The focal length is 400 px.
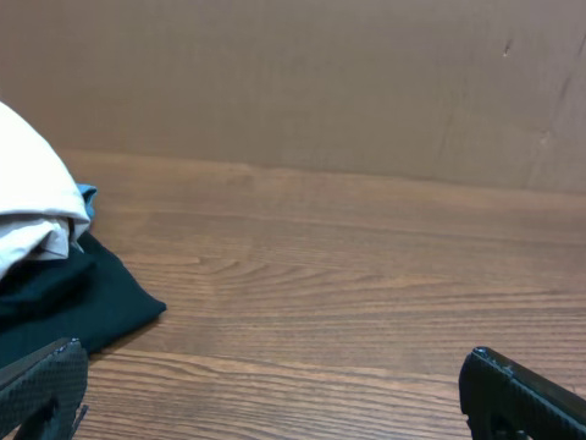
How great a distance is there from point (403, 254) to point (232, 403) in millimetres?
255

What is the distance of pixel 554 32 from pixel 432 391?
20.06 inches

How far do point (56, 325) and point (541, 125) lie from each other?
655mm

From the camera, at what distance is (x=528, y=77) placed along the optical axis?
1.838ft

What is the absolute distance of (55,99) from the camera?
1.861 feet

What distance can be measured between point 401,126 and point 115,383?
497mm

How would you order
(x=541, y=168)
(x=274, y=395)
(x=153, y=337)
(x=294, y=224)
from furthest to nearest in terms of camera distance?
(x=541, y=168) → (x=294, y=224) → (x=153, y=337) → (x=274, y=395)

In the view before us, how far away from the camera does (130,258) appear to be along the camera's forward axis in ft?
1.27

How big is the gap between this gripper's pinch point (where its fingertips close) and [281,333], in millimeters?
236

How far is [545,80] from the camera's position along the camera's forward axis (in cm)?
56.2

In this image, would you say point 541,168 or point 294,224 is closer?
point 294,224

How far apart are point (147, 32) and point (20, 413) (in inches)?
21.99

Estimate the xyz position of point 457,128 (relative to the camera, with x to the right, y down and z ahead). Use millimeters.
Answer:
(242, -134, 593)

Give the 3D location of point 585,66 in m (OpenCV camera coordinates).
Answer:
(0.401, -0.210, 0.555)

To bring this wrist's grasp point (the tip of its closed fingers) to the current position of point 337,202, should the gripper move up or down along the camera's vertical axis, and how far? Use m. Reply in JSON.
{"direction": "up", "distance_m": 0.058}

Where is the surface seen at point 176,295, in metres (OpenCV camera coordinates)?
(-0.104, 0.067, 0.348)

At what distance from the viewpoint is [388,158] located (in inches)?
24.19

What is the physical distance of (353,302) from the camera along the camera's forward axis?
0.36 meters

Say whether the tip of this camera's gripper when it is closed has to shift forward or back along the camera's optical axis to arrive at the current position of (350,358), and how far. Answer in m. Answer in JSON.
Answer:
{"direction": "forward", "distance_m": 0.213}

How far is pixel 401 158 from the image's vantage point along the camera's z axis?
24.19 inches

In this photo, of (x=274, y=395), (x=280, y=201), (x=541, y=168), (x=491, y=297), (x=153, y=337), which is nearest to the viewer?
(x=274, y=395)

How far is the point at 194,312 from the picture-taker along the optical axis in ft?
1.09

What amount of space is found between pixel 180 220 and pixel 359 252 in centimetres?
20.8

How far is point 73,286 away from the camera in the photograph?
0.925 feet

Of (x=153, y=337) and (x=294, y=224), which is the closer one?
(x=153, y=337)

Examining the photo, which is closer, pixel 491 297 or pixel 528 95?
pixel 491 297

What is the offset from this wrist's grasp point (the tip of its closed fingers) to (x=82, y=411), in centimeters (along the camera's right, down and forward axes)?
(-12.9, 8.8, 15.0)
